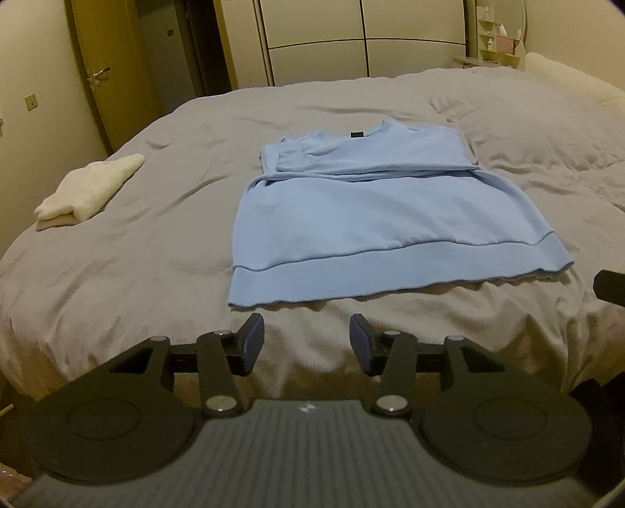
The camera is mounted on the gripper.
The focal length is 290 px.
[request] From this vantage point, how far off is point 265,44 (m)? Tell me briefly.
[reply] The depth is 1.797m.
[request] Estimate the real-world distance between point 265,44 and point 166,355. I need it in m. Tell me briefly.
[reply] Close to 2.444m.
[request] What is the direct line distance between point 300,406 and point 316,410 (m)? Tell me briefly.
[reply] Around 0.004m.
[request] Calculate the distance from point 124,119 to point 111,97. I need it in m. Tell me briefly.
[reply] Roughly 0.211m in a straight line.
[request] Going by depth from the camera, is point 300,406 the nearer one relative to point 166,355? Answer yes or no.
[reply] Yes.
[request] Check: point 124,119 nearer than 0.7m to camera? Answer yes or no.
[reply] No.
